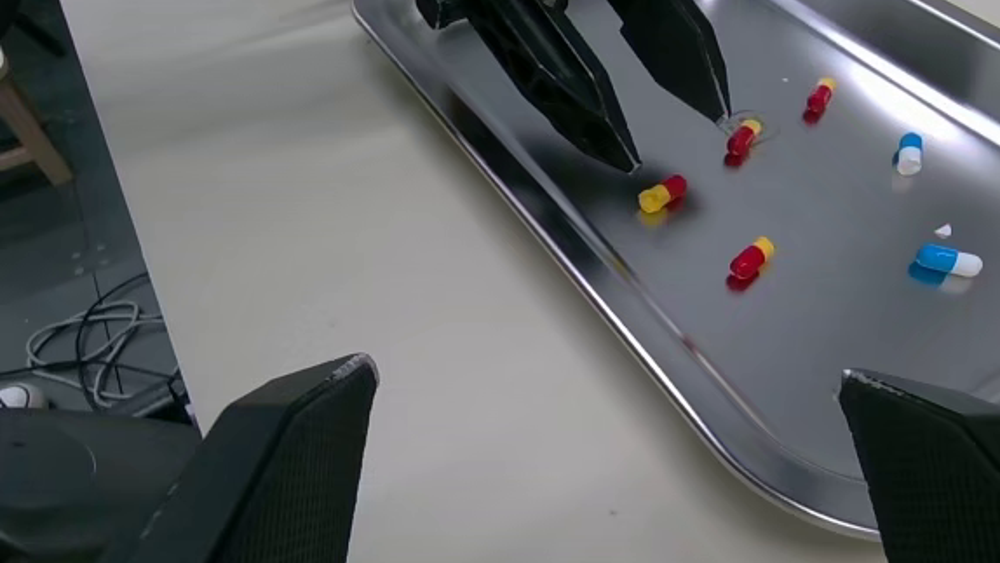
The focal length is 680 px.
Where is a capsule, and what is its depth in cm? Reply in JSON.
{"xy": [938, 258], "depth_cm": 21.4}
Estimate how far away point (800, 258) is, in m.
0.223
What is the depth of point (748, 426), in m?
0.160
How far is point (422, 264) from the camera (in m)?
0.218
